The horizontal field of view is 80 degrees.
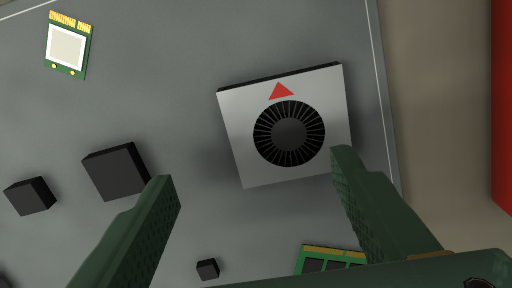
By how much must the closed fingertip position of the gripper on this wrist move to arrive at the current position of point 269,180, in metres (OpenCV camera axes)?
(0.010, 0.005, 0.030)

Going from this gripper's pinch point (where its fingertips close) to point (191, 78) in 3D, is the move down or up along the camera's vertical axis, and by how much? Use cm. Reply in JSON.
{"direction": "up", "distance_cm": 5.3}

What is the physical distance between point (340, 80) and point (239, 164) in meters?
0.072

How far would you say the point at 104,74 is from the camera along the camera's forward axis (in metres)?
0.170

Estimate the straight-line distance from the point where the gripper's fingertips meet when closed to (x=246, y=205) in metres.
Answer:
0.056

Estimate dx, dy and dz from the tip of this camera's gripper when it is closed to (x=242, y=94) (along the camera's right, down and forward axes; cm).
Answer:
(-0.5, -4.3, 1.0)

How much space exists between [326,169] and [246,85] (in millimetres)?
67

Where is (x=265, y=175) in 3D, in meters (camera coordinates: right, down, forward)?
(0.006, 0.018, 0.180)

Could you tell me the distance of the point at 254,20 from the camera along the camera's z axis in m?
0.158

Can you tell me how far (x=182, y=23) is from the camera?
159 mm

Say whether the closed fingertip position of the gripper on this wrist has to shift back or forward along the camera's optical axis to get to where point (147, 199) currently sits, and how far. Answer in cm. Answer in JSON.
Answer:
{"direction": "back", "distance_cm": 2.2}

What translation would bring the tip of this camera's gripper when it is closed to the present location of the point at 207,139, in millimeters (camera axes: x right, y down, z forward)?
(-27, -19, 32)

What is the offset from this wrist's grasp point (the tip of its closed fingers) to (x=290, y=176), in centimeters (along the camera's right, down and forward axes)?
(2.2, 0.2, 2.9)

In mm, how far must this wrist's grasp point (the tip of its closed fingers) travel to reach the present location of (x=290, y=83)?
52

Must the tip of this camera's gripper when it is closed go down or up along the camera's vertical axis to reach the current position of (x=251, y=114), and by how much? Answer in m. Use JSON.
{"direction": "up", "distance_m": 0.033}

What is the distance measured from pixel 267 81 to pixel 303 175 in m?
0.059

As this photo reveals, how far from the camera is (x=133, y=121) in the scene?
0.592 feet

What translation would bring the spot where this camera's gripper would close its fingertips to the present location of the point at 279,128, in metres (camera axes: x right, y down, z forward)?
(0.015, -0.025, 0.018)

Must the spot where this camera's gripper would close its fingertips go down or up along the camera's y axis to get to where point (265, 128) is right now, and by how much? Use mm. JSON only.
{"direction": "up", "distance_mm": 25}

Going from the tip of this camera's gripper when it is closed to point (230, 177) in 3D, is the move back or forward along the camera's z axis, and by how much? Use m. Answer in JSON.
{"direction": "forward", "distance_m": 0.042}
